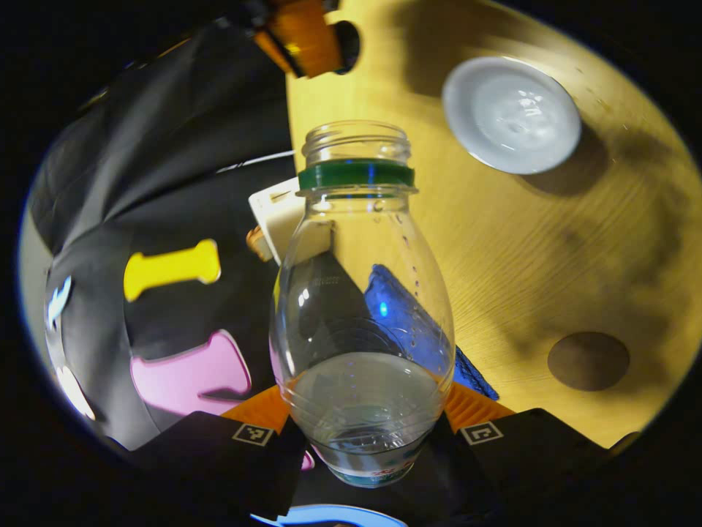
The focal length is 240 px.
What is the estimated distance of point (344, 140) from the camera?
68 millimetres

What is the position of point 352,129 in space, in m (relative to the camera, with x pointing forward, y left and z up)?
(0.067, 0.000, 0.051)

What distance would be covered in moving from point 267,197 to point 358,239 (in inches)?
15.95

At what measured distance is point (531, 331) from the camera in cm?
17.1

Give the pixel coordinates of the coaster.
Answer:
(588, 360)

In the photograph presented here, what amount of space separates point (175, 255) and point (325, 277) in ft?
1.94

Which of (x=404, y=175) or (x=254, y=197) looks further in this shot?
(x=254, y=197)

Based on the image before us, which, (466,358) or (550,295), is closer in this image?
(550,295)

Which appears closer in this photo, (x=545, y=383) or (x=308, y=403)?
(x=308, y=403)

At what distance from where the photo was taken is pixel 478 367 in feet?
0.89

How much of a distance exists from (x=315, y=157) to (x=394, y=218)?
0.04m

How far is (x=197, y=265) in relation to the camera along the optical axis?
0.48 meters

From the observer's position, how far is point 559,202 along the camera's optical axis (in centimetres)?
10.4

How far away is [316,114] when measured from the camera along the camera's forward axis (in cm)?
35.5

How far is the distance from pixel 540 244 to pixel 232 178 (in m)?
0.71

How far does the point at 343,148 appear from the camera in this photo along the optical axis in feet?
0.22

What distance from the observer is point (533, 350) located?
173 mm

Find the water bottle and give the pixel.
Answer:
(362, 307)

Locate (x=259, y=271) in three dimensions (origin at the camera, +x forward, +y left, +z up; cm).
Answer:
(55.3, 23.0, -2.3)
